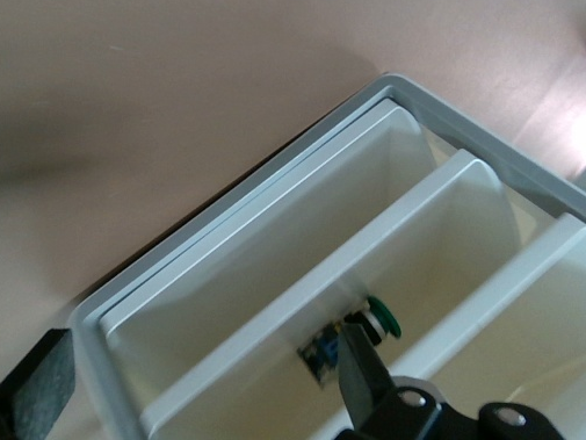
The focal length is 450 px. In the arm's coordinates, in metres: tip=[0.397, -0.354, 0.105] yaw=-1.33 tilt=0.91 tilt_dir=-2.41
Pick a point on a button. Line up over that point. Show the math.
Button: at (373, 322)
Where the gripper would land: (96, 147)
Gap right in the image ≈ 0.140 m
Gap up in the image ≈ -0.189 m
Image right, in the arm's axes = (cos(yaw), sin(yaw)) = (cos(-1.33), sin(-1.33)) = (0.238, -0.971)
Image up, in the arm's axes = (-sin(yaw), cos(yaw)) = (0.971, 0.238)
Move = gap right × image right + gap up × image up = 0.140 × (0.238, -0.971) + (-0.189) × (0.971, 0.238) = (-0.150, -0.181) m
Target = tip + move = (0.397, -0.354) + (-0.150, -0.181) = (0.247, -0.535) m
Length of the move = √((-0.150)² + (-0.181)²) = 0.235 m
Lined up to begin with (within 0.02 m)? 0.235 ≥ 0.02, so no
